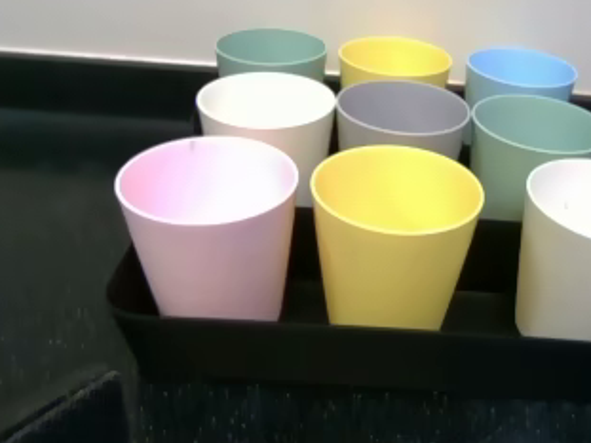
### Spin the picture half a turn in its own plane. Which side of the yellow cup @ (396,194) is the green cup @ (536,130) on then, right or left?
Left

### Which way would a fan aimed from the yellow cup @ (396,194) at the pink cup @ (206,187) push the air, right or left as seen by the camera?
Left

